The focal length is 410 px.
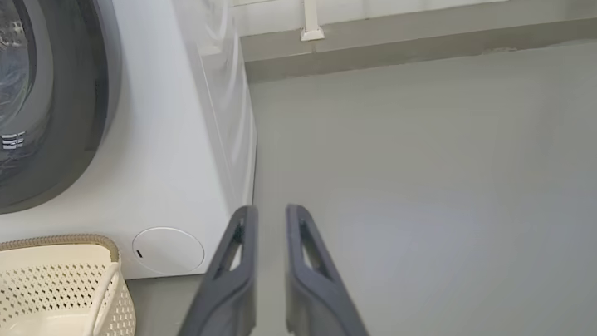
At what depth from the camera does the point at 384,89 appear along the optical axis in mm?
1077

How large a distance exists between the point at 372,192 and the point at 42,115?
536mm

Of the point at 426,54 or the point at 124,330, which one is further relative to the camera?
the point at 426,54

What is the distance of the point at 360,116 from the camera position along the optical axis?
38.21 inches

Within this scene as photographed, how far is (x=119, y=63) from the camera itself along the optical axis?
0.388 metres

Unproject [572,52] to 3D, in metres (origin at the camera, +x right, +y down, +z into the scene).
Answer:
(0.734, -0.309, 1.128)

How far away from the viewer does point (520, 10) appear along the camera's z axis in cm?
119.6

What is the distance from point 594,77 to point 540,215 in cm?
54.7

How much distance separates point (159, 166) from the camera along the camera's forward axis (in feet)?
1.582

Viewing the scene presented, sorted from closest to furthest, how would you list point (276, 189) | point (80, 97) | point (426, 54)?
point (80, 97) < point (276, 189) < point (426, 54)

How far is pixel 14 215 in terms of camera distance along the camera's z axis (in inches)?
20.42

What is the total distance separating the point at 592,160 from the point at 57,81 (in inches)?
33.09

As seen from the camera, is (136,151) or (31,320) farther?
(31,320)

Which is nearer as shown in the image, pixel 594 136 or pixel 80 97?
pixel 80 97

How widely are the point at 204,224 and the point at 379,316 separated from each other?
10.11 inches

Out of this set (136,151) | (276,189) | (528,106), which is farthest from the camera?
(528,106)

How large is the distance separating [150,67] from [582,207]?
0.661m

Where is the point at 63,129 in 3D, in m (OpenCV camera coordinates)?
(-0.246, -0.040, 0.399)

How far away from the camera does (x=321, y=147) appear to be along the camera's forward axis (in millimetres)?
878

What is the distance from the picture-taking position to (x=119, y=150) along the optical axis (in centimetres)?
46.7

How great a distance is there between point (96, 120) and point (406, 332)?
0.441m

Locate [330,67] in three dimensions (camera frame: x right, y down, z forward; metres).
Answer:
(0.094, -0.287, 1.168)

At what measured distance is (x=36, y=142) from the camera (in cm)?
41.4
